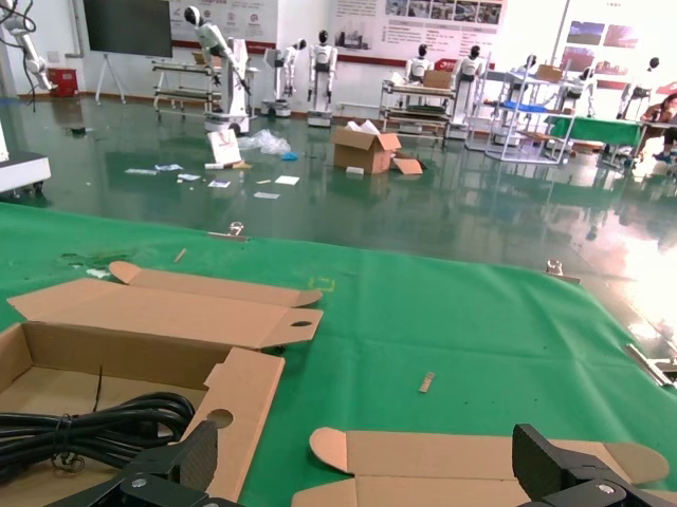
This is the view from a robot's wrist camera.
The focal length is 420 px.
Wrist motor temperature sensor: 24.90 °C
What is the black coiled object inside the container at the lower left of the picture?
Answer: It is a bundle of black cable.
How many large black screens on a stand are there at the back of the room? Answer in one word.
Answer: One
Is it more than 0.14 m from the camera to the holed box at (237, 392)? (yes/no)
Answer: Yes
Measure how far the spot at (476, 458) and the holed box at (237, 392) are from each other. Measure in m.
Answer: Roughly 0.21 m
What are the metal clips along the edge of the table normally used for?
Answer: They are used to hold a covering or sheets of material firmly in place.
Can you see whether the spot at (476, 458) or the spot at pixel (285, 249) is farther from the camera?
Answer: The spot at pixel (285, 249)
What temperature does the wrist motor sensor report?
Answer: 24.90 °C
